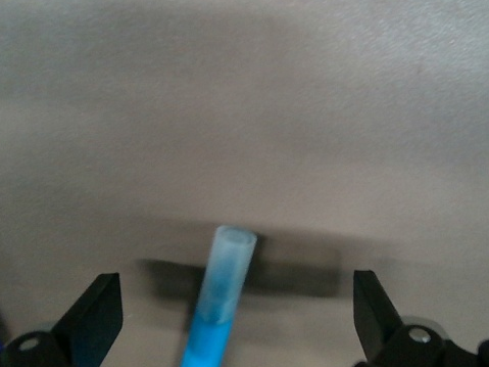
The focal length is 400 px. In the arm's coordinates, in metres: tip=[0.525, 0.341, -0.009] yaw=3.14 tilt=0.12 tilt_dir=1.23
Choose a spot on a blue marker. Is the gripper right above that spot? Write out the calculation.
Blue marker: at (233, 245)
Where the gripper would land: (237, 278)
Error right in the image ≈ 0.000 m
Error up in the image ≈ 0.020 m
Image right, in the arm's axes = (cos(yaw), sin(yaw)) = (cos(3.14), sin(3.14)) = (-1.000, 0.002)
Image up, in the arm's axes = (-sin(yaw), cos(yaw)) = (-0.002, -1.000)
Move = error right · image right + error up · image up = 0.000 · (-1.000, 0.002) + 0.020 · (-0.002, -1.000) = (0.000, -0.020) m
New position = tip + move = (0.525, 0.341) + (0.000, -0.020) = (0.525, 0.321) m
Distance to move = √(0.000² + (-0.020)²) = 0.02000 m
Lined up (within 0.02 m)? 0.02000 ≥ 0.02, so no
